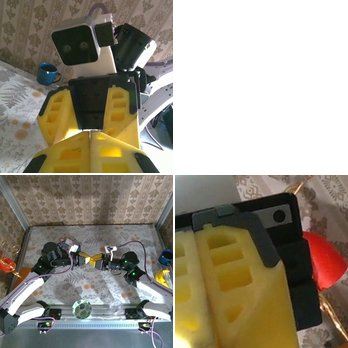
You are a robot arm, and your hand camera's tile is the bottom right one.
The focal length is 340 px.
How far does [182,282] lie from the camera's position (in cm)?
10.6

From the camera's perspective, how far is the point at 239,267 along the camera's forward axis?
10.9 centimetres

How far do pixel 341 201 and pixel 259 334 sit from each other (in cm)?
64.2

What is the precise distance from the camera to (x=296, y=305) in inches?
6.51

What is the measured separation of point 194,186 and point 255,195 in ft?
1.764

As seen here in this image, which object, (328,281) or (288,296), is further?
(328,281)

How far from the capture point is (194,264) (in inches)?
4.41

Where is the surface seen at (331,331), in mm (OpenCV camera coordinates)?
(157, 156, 753)

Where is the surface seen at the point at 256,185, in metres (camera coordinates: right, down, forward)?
(-0.009, -0.149, 0.682)

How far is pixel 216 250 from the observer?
4.67 inches

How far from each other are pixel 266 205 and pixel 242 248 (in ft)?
0.179

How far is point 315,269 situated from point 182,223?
0.457 meters

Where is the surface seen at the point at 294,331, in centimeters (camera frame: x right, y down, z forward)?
(1.0, 2.2, 10.5)

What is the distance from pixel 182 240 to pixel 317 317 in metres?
0.079

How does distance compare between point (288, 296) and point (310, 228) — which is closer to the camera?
point (288, 296)

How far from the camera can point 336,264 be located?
60.5 cm

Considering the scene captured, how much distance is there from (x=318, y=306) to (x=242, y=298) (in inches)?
3.13

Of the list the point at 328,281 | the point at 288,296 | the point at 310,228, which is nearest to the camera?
the point at 288,296

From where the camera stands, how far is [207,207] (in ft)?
0.538

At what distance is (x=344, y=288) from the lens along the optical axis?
735mm

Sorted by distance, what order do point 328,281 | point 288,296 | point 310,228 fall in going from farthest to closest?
point 310,228, point 328,281, point 288,296

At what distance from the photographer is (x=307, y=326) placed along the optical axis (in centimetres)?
16.8
